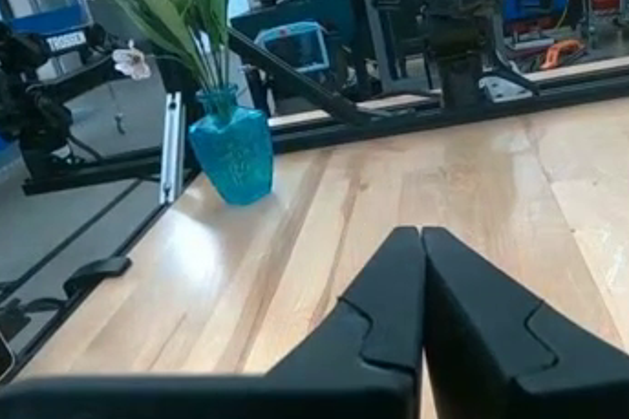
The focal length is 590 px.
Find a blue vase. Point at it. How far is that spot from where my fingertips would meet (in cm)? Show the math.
Where the fingertips would meet: pixel (423, 246), depth ≈ 10.9 cm
Blue vase: pixel (233, 152), depth ≈ 58.0 cm
Ahead = object depth - fingertip depth = 58.0 - 10.9 = 47.1 cm
Right of the fingertips ≈ -14.1 cm
Down from the fingertips ≈ -1.2 cm
Total distance = √(ahead² + right² + down²) = √(47.1² + (-14.1)² + (-1.2)²) = 49.2 cm
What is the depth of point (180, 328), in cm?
44.8
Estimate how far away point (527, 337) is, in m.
0.065
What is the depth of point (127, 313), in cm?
48.5
